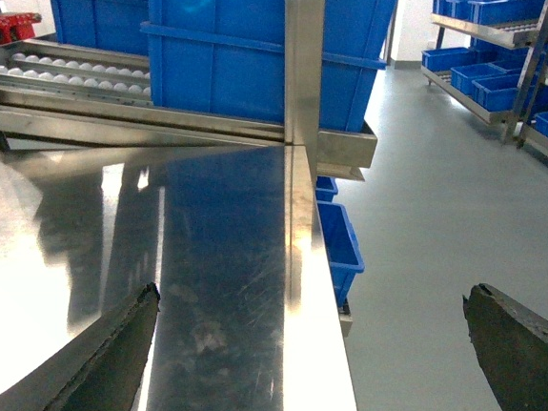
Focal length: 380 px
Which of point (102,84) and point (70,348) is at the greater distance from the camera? Point (102,84) is the more distant one.
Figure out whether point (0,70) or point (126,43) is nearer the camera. Point (0,70) is closest.
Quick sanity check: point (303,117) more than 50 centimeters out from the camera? yes
